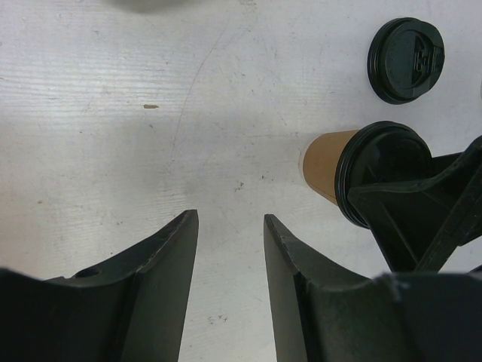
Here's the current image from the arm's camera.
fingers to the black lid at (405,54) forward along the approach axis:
0.225 m
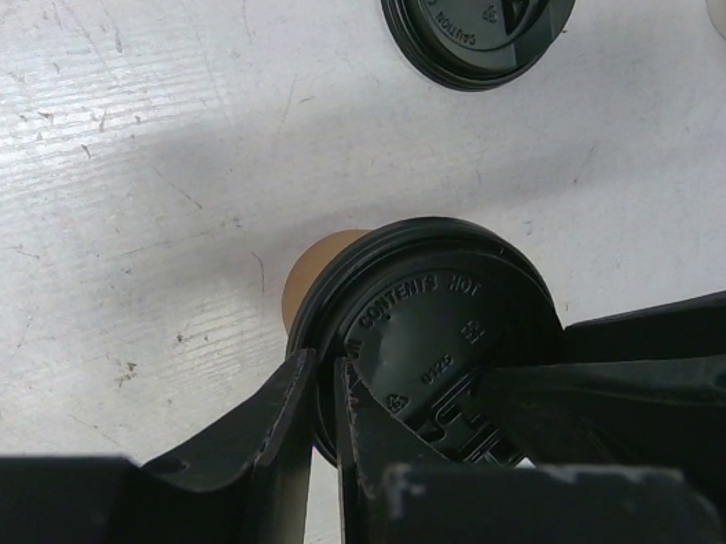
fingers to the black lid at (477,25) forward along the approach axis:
0.154 m
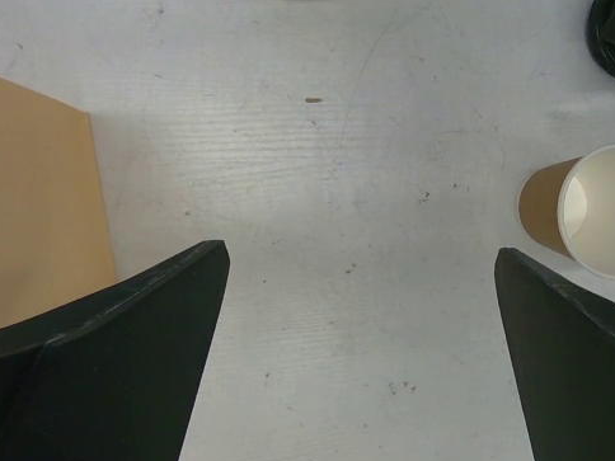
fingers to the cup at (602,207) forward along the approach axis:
0.176 m
